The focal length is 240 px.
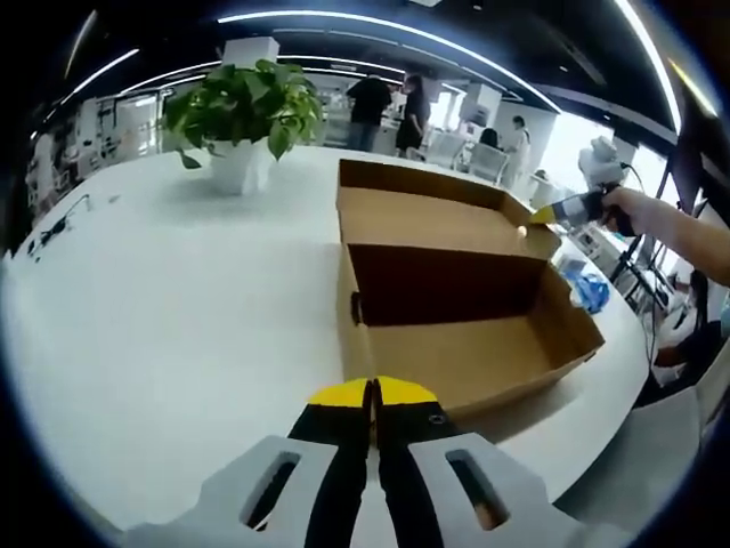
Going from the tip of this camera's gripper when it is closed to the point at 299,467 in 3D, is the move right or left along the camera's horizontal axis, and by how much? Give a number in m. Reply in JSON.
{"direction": "left", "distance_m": 0.018}

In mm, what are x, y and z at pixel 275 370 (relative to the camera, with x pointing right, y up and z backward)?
(-91, -91, -197)

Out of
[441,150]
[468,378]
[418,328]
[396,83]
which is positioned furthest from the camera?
[396,83]

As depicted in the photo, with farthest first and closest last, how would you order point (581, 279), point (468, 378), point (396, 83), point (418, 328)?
point (396, 83)
point (581, 279)
point (418, 328)
point (468, 378)

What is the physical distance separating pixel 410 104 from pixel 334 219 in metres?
2.66

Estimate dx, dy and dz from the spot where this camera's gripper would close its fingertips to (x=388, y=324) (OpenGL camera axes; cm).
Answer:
(1.9, -0.8, -14.0)

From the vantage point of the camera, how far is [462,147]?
2422 millimetres

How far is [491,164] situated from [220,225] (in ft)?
10.61

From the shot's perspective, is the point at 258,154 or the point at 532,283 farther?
the point at 258,154

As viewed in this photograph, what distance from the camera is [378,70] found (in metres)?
4.37

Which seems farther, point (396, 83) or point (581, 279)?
point (396, 83)

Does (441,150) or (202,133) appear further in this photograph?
(441,150)

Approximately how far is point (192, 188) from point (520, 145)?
12.506 ft

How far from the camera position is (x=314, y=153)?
0.82 m

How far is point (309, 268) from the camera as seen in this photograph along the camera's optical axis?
0.32 meters

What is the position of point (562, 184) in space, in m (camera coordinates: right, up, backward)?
(3.897, 1.804, -3.587)

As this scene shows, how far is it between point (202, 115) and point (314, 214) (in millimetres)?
300

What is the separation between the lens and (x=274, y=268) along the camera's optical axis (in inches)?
11.92

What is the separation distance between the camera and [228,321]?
0.731 feet

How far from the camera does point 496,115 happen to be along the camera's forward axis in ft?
15.57

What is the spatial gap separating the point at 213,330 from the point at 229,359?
0.135ft

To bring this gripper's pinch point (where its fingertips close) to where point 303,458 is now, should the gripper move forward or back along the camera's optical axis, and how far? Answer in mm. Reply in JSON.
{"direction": "back", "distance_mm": 73}

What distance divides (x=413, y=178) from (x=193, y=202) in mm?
455

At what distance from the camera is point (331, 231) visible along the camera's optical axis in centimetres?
40.2

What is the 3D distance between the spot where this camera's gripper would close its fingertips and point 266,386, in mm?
122

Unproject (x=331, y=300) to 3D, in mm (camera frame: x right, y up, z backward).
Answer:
(-50, -34, -281)

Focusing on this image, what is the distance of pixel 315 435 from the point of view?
0.06m
